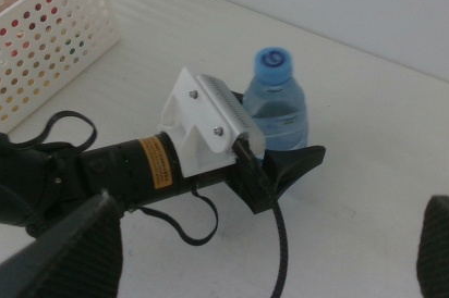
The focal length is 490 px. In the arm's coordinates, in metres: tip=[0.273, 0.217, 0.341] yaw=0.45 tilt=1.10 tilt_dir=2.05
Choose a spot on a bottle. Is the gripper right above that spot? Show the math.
Bottle: at (276, 102)
Spot straight below the gripper: below the image
Error right in the image ≈ 0.009 m
Error up in the image ≈ 0.219 m
Image right, in the arm's axes = (cos(yaw), sin(yaw)) = (cos(0.45), sin(0.45)) = (0.900, 0.435)
Image up, in the arm's axes = (-sin(yaw), cos(yaw)) = (-0.435, 0.900)
Move = error right × image right + error up × image up = 0.009 × (0.900, 0.435) + 0.219 × (-0.435, 0.900) = (-0.087, 0.201) m
Target = tip + move = (0.273, 0.217) + (-0.087, 0.201) = (0.186, 0.418) m
Distance to move = √((-0.087)² + 0.201²) = 0.219 m
Lined up (within 0.02 m)? 0.219 ≥ 0.02, so no
